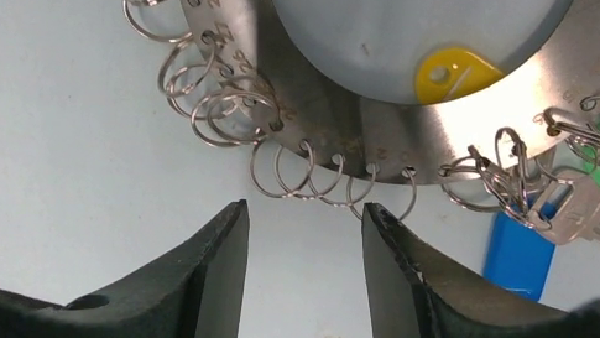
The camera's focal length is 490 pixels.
Is the x-value of the key at (582, 217) larger than that of the yellow tag at (453, 73) in the image?
Answer:
yes
Is the yellow tag at (453, 73)'s center x pixel coordinate less than the key at (582, 217)'s?
Answer:
yes
